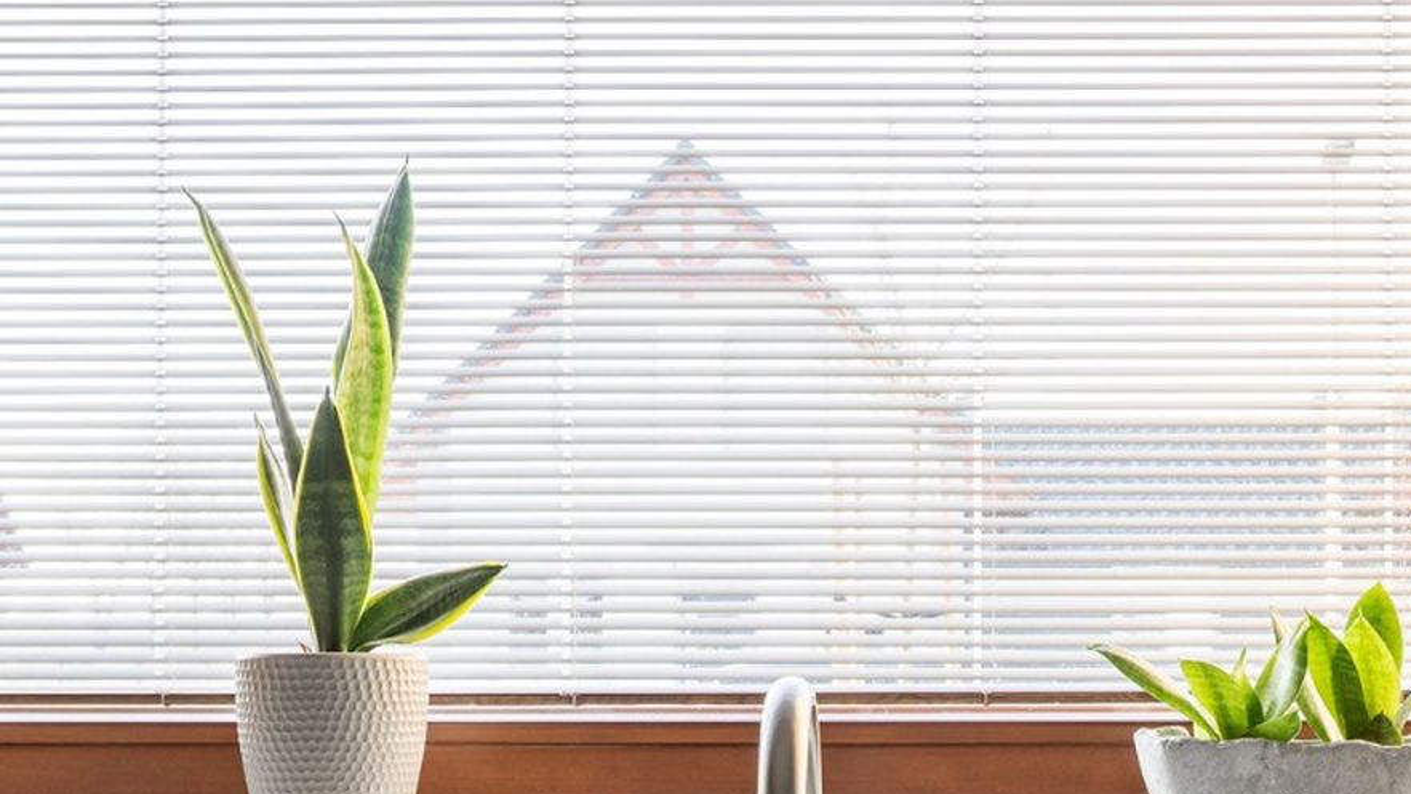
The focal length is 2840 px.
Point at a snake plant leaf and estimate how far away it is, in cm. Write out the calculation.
Position in the image: (365, 380)
Endpoints: (346, 228), (370, 516)
Span in pixels = sqrt((370 - 346)**2 + (516 - 228)**2) = 289 px
Real span ~ 21.8 cm
Distance from the camera = focal length * real span / span in pixels = 2840 * 21.8 / 289 = 214.2 cm
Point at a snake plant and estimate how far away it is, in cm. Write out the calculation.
Position in the image: (346, 453)
Endpoints: (338, 220), (367, 649)
Span in pixels = sqrt((367 - 338)**2 + (649 - 220)**2) = 430 px
Real span ~ 32.1 cm
Distance from the camera = focal length * real span / span in pixels = 2840 * 32.1 / 430 = 212.0 cm
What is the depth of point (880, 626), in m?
2.296
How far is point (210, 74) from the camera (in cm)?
231.2
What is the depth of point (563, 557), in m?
2.289
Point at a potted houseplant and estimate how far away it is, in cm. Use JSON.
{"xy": [352, 633], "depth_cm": 211.7}
